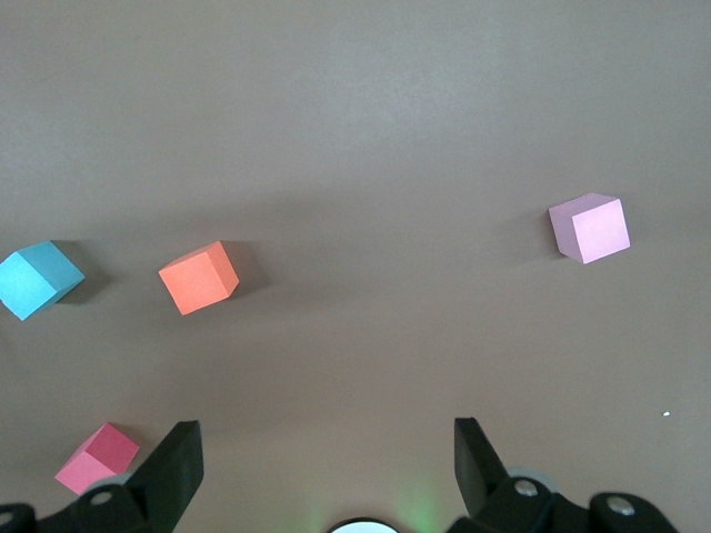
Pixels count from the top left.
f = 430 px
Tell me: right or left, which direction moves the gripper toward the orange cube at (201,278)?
left

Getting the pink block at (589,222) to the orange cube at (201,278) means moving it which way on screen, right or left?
left

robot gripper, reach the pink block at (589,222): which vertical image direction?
up

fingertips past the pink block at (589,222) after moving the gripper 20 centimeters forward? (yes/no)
No

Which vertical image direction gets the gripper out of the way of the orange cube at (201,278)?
down

